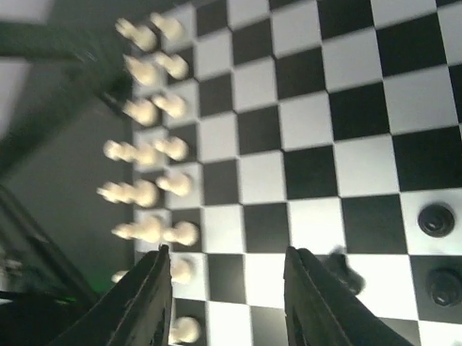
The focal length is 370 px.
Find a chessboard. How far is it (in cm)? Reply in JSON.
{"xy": [334, 120], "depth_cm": 21.7}
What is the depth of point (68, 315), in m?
0.32
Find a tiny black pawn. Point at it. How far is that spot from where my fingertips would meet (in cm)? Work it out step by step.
Where the fingertips would meet: pixel (227, 269), depth: about 9.6 cm
Tiny black pawn: pixel (437, 219), depth: about 17.7 cm
Ahead = object depth - fingertip depth = 17.7 - 9.6 = 8.1 cm
Right of the fingertips: about 10.4 cm
Down from the fingertips: about 0.5 cm
Total distance = sqrt(ahead^2 + right^2 + down^2) = sqrt(8.1^2 + 10.4^2 + 0.5^2) = 13.2 cm
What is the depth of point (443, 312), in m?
0.18
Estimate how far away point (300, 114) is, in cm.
22.9
